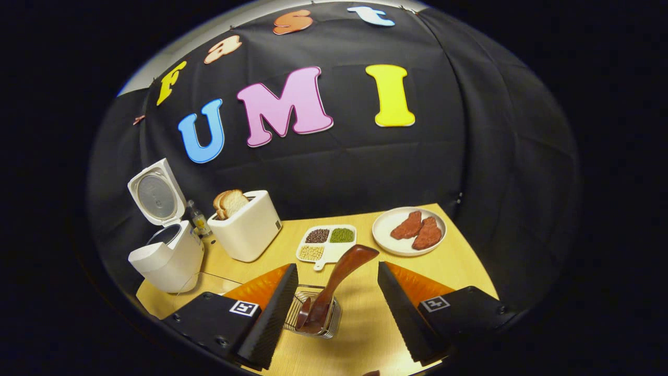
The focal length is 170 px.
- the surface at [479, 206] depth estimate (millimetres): 533
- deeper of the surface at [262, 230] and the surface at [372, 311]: surface at [262, 230]
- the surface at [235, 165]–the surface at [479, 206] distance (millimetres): 1093
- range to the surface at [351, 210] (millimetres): 700
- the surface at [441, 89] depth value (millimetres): 468
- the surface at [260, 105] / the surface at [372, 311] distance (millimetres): 779
